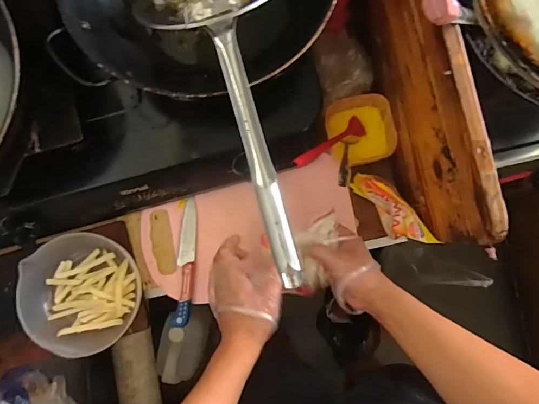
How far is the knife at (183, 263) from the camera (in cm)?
60.8
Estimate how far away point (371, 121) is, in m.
0.569
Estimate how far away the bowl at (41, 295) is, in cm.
57.7
